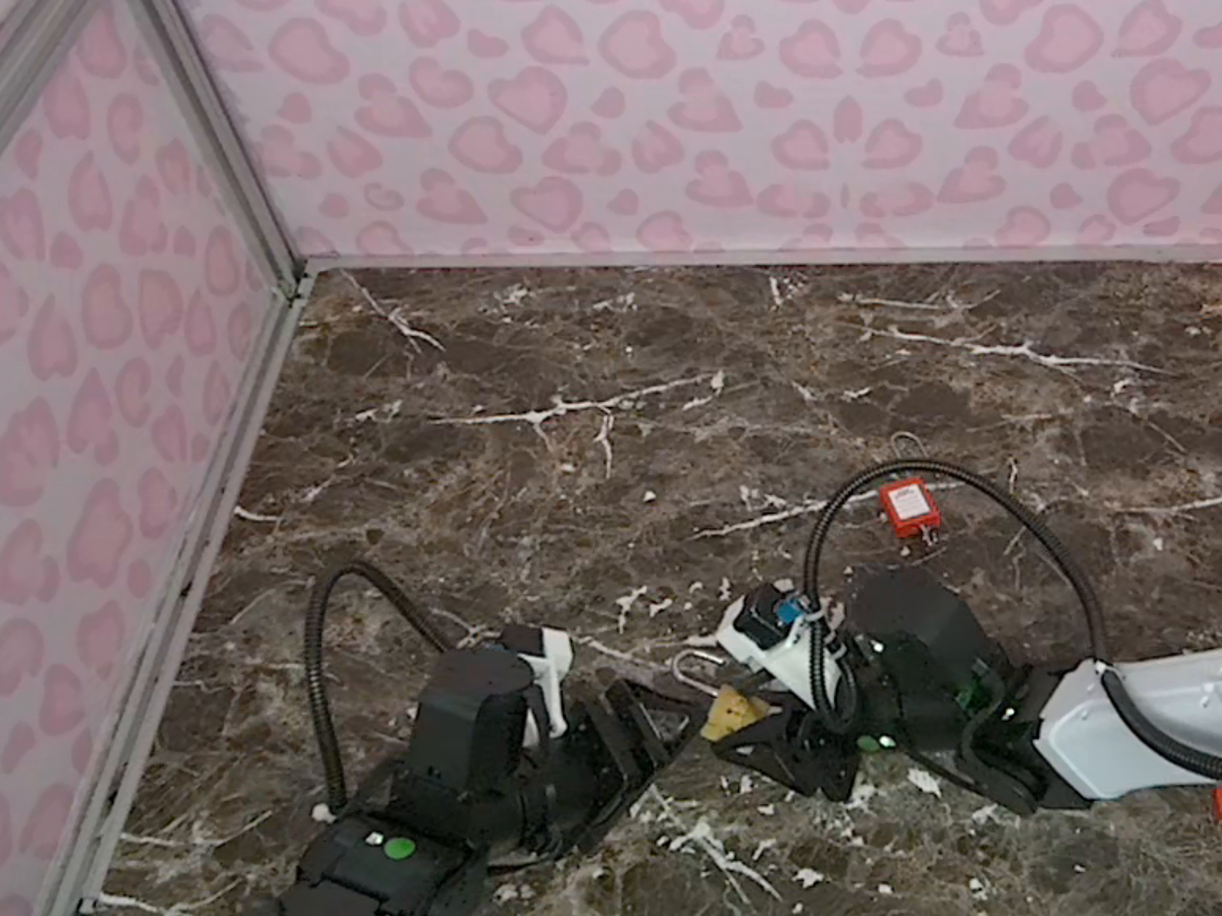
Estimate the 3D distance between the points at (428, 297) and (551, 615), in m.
0.400
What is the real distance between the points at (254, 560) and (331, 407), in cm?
16.5
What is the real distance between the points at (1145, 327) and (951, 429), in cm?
24.3
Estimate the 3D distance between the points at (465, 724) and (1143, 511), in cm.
62.8
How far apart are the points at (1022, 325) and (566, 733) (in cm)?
62.2
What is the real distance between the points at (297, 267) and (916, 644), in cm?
85.8
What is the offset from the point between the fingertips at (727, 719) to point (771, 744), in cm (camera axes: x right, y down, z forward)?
3.3, -0.7, -7.8
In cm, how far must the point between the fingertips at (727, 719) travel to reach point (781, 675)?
10.7
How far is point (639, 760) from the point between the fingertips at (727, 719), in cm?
11.9
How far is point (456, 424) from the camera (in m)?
1.103
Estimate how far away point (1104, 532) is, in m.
1.026
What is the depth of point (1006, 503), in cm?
74.8
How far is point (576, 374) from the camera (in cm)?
114.1
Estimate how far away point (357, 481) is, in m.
1.062
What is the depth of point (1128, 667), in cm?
64.6
